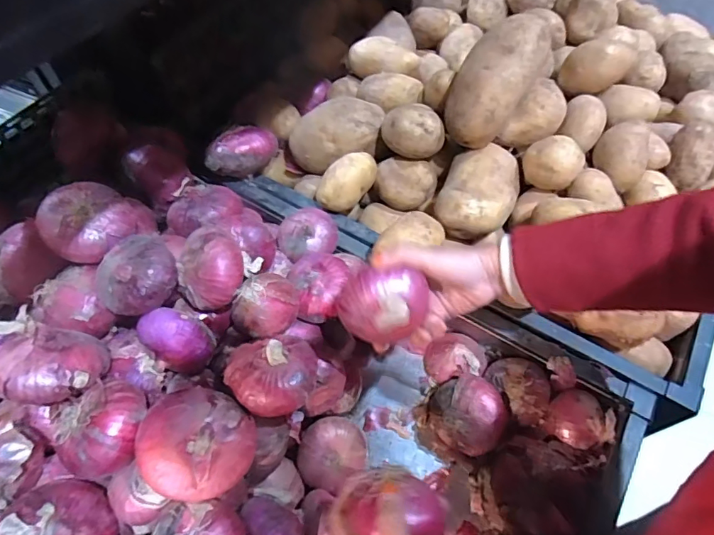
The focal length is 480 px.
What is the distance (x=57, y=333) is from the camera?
425 millimetres

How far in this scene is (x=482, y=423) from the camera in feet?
1.644

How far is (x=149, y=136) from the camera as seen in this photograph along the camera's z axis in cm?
62.7

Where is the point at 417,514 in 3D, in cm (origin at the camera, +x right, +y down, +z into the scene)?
(4.4, 18.1, 35.4)

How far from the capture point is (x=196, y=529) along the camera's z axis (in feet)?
1.254

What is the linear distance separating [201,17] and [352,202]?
1.272 feet

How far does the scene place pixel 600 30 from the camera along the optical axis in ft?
2.679

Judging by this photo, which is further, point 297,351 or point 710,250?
point 297,351

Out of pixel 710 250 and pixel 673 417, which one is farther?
pixel 673 417

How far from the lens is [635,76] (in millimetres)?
760

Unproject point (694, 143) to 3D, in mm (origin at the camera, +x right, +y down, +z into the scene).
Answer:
(454, -166, 650)

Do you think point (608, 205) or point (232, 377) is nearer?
point (232, 377)

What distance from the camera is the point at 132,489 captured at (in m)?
0.406

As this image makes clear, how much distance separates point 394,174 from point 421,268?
0.234 meters

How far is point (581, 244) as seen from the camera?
0.392 meters

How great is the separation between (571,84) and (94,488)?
71.9cm

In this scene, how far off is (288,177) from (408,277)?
0.338 m

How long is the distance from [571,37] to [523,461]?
0.709 meters

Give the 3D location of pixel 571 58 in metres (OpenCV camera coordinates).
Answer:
(0.291, -0.283, 0.656)

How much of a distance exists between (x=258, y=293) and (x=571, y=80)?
51.6 centimetres

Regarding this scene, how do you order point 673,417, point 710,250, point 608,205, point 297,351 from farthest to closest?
point 608,205, point 673,417, point 297,351, point 710,250

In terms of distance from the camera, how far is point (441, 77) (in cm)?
65.6

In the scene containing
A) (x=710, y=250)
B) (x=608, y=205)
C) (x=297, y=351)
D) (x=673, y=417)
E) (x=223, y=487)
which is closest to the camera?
(x=710, y=250)
